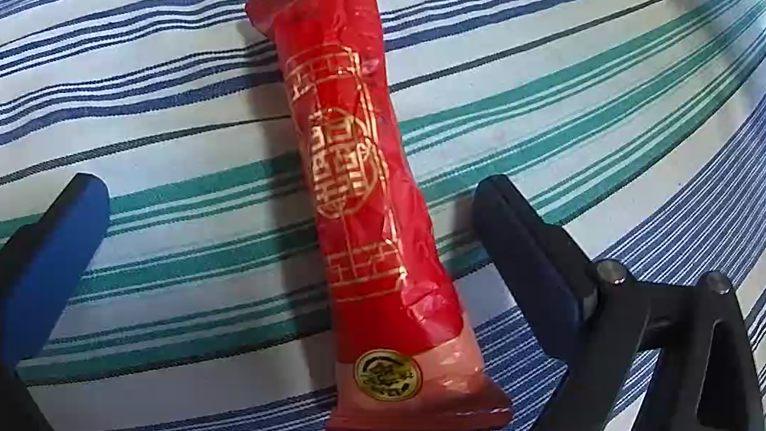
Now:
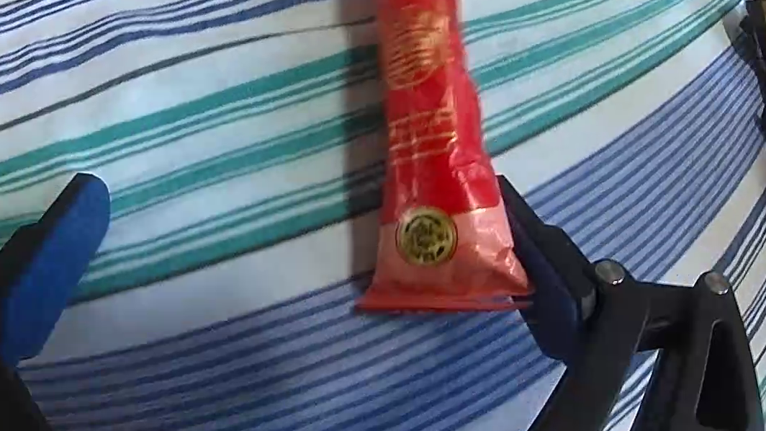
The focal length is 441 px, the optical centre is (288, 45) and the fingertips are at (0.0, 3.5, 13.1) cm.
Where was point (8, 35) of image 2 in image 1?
out of view
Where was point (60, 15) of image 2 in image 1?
[6, 80]
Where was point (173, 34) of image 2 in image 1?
[113, 115]
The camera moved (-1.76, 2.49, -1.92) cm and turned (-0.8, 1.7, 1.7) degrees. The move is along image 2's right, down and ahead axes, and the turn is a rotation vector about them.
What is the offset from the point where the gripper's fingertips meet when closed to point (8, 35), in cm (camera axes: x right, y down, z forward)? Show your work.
In image 1: out of view, so can't triangulate
Estimated depth: about 14.4 cm
Right of the camera: about -10.7 cm
Down from the camera: about -0.4 cm
From the fingertips = (right, down, depth) - fingertips = (-10.7, -0.4, 14.4) - (0.0, 3.5, 13.1) = (-10.7, -3.9, 1.3) cm
Between the fingers? no
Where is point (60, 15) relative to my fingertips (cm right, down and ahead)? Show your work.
In image 1: (6, 80)
Lens distortion: too large to triangulate
Estimated depth: about 14.9 cm
Right of the camera: about -8.5 cm
Down from the camera: about -1.1 cm
From the fingertips = (right, down, depth) - fingertips = (-8.5, -1.1, 14.9) - (0.0, 3.5, 13.1) = (-8.5, -4.6, 1.8) cm
Between the fingers? no
